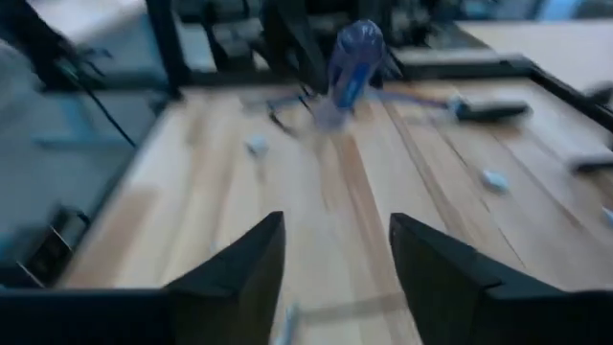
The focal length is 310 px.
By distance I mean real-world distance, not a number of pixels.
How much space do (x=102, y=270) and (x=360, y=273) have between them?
0.826 feet

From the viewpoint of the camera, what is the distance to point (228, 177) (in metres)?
0.412

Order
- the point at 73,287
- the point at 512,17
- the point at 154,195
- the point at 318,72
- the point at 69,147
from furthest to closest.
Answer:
the point at 512,17, the point at 69,147, the point at 154,195, the point at 73,287, the point at 318,72

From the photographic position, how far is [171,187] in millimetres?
398

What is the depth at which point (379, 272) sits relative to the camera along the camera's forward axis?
0.975 feet

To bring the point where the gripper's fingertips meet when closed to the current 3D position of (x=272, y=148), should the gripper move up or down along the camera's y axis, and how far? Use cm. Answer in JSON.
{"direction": "up", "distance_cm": 6.0}

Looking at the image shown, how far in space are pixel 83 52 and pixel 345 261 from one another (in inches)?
27.05

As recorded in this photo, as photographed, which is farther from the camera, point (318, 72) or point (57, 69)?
point (57, 69)

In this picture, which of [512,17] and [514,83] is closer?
[514,83]

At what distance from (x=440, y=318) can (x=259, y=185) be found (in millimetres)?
341

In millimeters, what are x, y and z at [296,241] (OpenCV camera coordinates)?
(-14, 70, 328)

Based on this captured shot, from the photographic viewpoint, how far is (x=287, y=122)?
0.525 metres

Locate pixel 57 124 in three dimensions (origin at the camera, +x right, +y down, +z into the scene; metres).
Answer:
(-1.782, -0.364, 2.173)

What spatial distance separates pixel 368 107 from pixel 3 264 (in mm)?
511

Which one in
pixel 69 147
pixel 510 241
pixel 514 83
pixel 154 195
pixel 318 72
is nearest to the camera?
pixel 318 72

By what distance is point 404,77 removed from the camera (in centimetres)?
64.5

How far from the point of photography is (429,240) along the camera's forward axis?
0.081 m

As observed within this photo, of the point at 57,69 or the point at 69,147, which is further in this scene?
the point at 69,147

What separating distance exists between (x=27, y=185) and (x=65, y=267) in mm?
1869

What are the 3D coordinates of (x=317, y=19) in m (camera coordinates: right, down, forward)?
(0.006, -0.122, 0.243)

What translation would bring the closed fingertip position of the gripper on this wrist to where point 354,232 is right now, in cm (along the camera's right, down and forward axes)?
(3.8, 4.3, 22.7)

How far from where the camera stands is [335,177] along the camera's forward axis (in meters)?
0.410

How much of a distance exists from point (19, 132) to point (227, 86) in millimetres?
2314

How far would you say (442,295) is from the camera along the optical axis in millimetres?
72

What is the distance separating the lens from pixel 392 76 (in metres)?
0.645

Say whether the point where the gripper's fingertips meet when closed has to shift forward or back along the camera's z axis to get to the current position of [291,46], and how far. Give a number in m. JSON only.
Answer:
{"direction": "forward", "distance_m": 0.121}

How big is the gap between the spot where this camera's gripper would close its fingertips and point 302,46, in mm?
140
